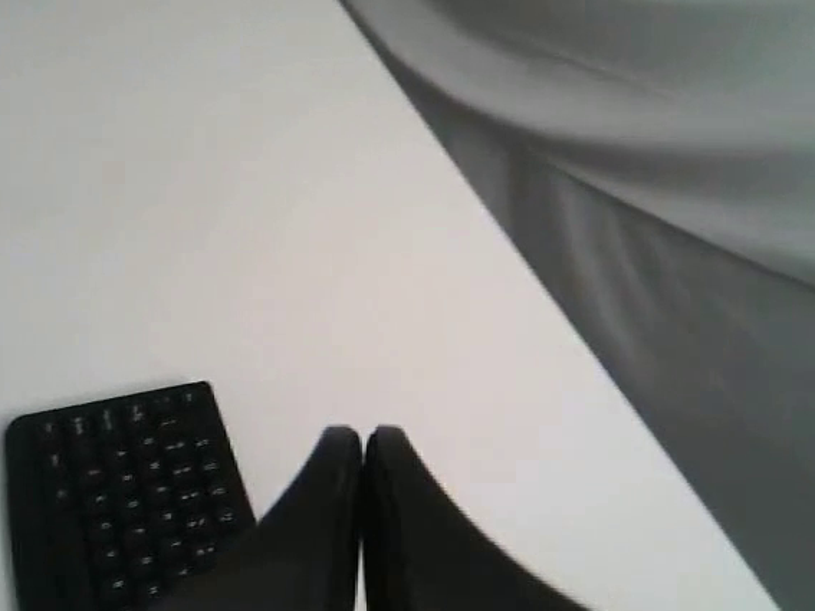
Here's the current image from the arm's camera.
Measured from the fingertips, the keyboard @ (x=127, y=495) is 384 mm away.
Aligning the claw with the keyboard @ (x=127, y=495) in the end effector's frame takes 146 mm to the left and 198 mm down.
